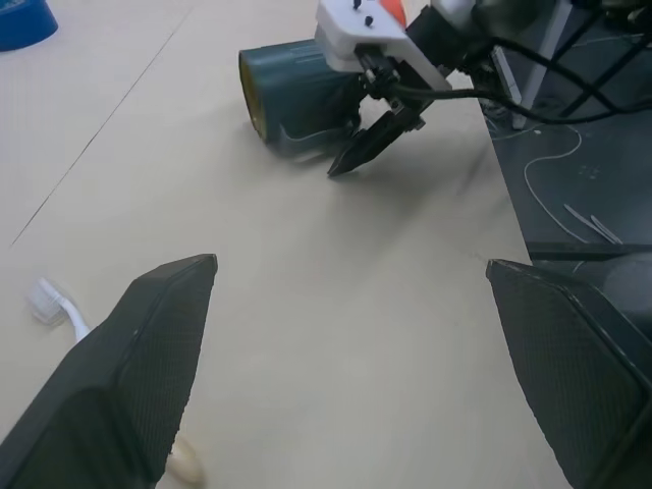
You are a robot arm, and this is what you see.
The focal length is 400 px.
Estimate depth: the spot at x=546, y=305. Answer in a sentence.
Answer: Seen from the camera, the spot at x=546, y=305 lies at a depth of 7.7 cm.
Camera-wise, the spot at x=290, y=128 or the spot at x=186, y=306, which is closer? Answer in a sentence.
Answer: Between the spot at x=290, y=128 and the spot at x=186, y=306, the lens is nearest to the spot at x=186, y=306.
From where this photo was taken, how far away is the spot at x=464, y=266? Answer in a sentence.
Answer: Looking through the camera, the spot at x=464, y=266 is about 28.3 cm away.
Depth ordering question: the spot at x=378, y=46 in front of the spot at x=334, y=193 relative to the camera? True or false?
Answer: true
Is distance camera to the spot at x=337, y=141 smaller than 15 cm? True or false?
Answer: false
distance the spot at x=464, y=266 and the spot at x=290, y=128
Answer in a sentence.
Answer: Going straight from the spot at x=464, y=266 to the spot at x=290, y=128 covers 17.7 cm.
